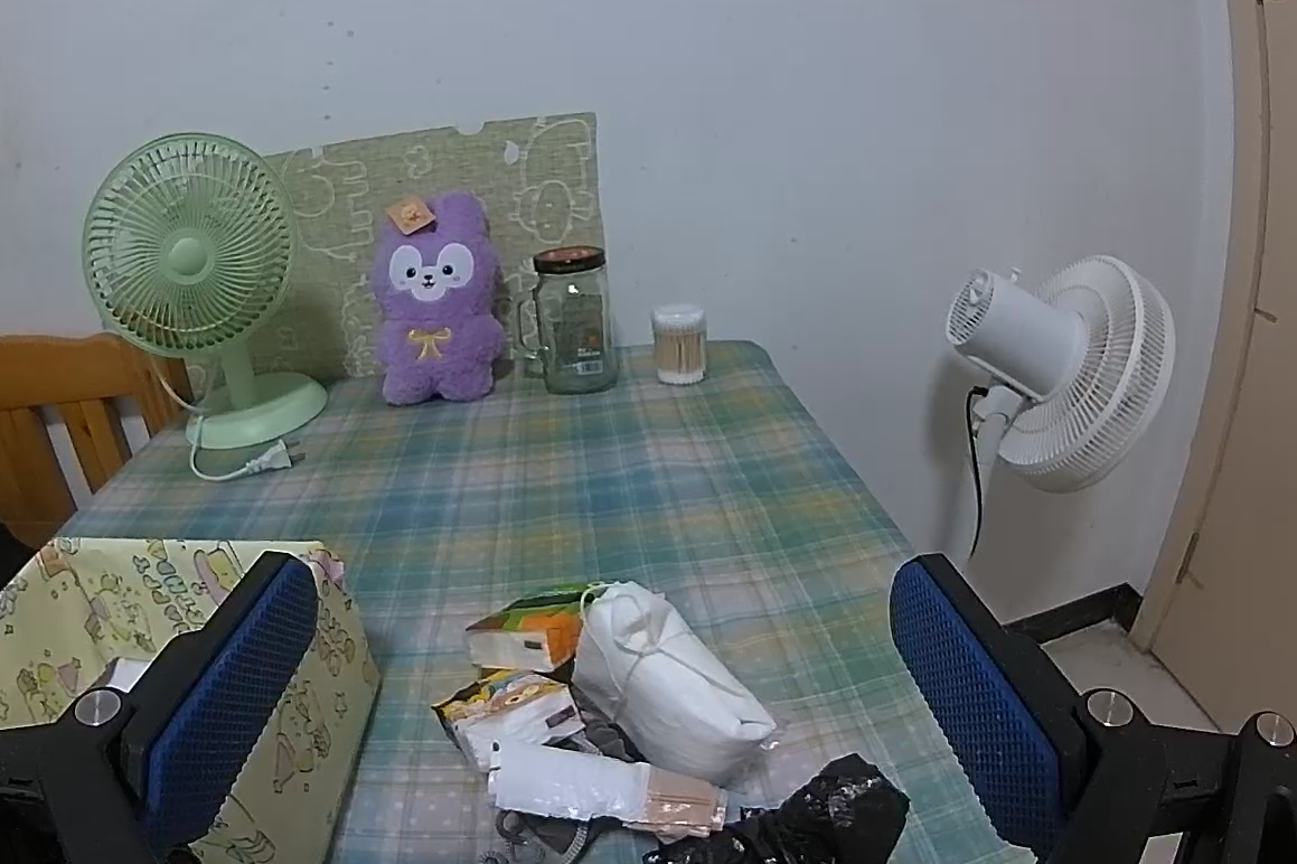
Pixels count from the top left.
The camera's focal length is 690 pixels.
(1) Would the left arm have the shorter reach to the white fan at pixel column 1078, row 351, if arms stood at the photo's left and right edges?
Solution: no
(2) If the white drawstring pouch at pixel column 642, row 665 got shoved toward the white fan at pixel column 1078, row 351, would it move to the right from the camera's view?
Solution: yes
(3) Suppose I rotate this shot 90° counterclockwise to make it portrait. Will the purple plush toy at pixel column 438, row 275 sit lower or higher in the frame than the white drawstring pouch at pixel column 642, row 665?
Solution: lower
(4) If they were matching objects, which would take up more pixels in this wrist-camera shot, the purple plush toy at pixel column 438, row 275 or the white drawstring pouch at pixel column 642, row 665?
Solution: the white drawstring pouch
